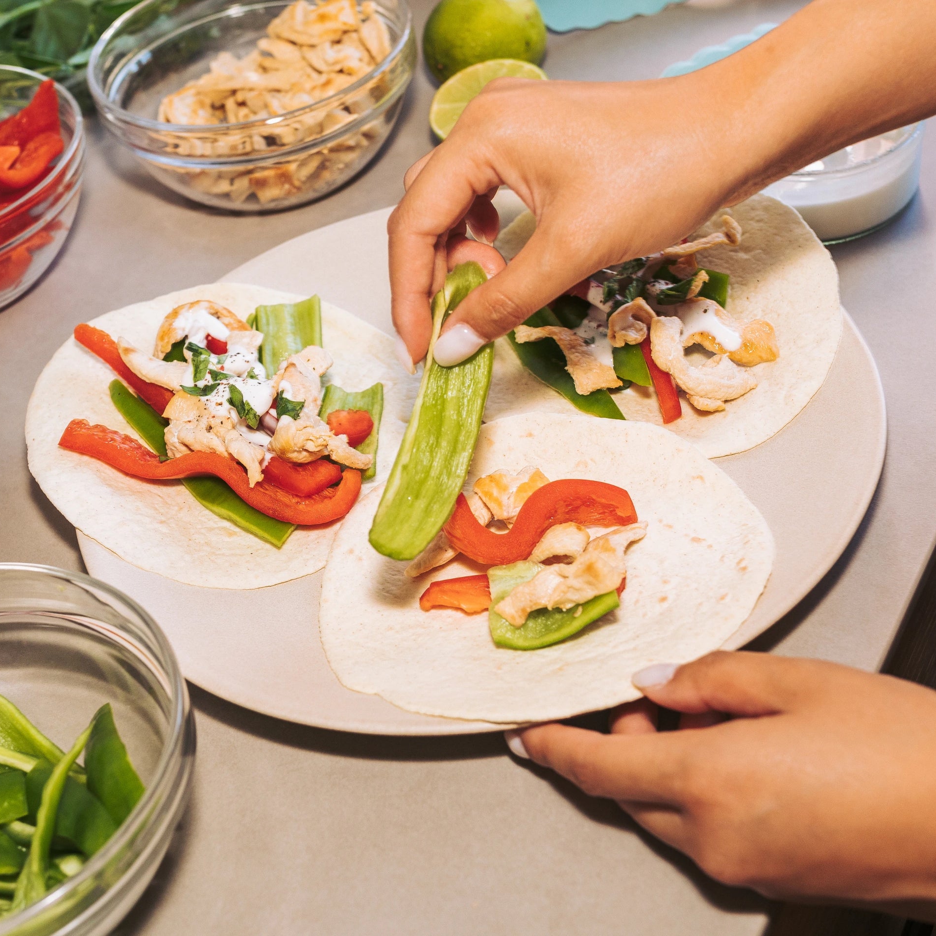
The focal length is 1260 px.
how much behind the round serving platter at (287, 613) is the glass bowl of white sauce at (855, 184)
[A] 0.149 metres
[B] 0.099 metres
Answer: [B] 0.099 metres
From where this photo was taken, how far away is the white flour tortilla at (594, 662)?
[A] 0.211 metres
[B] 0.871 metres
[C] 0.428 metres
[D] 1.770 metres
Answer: [C] 0.428 metres
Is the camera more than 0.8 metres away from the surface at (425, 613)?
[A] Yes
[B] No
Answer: [B] No
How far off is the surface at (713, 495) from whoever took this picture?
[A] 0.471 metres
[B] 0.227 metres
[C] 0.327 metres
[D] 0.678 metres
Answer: [A] 0.471 metres
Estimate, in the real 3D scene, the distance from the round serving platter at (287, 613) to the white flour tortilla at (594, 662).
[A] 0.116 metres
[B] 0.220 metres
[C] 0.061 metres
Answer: [A] 0.116 metres
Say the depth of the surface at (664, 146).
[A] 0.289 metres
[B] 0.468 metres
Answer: [B] 0.468 metres
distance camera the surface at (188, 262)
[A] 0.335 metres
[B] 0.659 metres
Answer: [B] 0.659 metres
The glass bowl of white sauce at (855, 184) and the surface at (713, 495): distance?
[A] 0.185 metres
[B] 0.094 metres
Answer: [A] 0.185 metres
